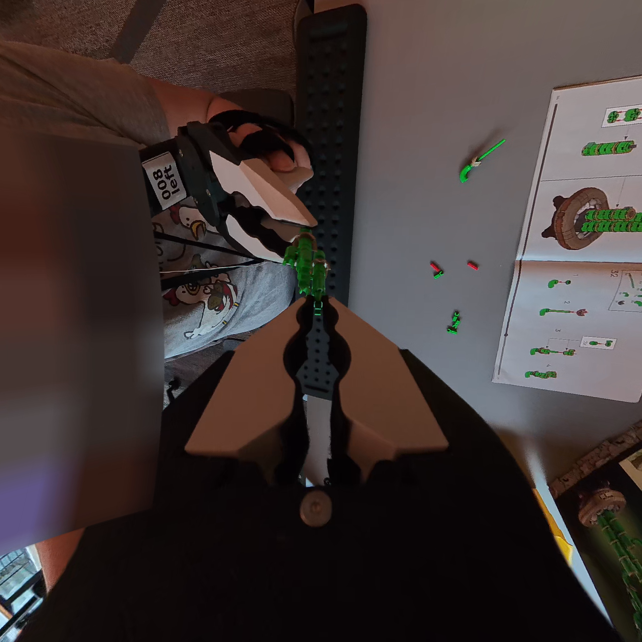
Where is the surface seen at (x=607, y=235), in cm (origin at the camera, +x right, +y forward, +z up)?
(35.4, 33.3, 10.6)

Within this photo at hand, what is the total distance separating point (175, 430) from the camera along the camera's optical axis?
0.07 m

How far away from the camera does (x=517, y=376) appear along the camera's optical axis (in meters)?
0.42

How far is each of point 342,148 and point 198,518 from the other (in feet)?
1.50

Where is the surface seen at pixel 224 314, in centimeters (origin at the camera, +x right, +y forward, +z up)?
(-16.7, 46.7, 1.2)

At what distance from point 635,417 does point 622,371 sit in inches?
2.93

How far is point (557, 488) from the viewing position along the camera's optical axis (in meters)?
0.44

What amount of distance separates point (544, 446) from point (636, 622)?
0.20 metres

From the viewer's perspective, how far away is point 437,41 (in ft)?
1.11

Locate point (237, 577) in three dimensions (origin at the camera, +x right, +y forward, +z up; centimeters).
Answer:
(-1.3, 4.2, -4.0)

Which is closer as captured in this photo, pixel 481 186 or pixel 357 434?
pixel 357 434

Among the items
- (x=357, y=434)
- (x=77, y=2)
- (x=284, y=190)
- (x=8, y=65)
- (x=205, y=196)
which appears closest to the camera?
(x=357, y=434)

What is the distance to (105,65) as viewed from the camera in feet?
1.08

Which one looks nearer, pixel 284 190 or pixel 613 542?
pixel 284 190

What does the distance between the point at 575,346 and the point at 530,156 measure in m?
0.27

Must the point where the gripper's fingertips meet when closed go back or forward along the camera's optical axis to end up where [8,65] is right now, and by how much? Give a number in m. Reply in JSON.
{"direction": "forward", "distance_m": 0.128}

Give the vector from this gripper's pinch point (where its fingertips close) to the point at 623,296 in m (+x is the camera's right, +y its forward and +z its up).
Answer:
(0.386, 0.189, 0.018)

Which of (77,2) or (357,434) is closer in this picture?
(357,434)

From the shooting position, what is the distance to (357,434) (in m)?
0.07

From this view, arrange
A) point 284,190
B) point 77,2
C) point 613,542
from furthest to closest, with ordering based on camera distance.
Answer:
point 77,2
point 613,542
point 284,190

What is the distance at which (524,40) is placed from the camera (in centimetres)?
31.3

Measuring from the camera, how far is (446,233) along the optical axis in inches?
15.78

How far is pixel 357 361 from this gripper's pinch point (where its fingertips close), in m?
0.07

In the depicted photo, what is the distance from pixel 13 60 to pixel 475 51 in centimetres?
51.6

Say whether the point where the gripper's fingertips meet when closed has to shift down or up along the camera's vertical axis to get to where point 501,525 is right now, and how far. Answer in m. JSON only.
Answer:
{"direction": "down", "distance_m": 0.052}

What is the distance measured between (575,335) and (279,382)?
1.562ft

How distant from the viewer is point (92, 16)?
4.124ft
